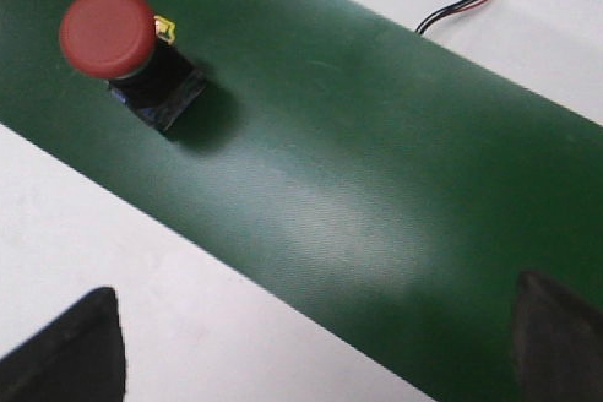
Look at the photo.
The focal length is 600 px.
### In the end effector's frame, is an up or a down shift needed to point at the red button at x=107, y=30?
For pointing at the red button at x=107, y=30, the required vertical shift in the end effector's frame is up.

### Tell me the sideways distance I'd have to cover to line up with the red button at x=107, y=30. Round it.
To be in line with the red button at x=107, y=30, the fingertips should slide 8 centimetres left.

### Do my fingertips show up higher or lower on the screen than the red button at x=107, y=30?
The fingertips are lower in the photo.

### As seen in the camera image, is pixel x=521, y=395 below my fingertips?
Yep.

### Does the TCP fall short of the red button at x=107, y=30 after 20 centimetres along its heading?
Nope.

